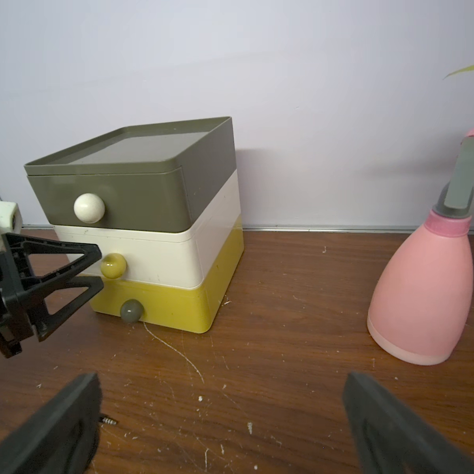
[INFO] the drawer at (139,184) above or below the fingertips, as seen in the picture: above
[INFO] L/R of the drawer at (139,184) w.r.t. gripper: left
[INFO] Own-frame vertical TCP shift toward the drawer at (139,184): up
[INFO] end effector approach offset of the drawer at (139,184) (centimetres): 19.0
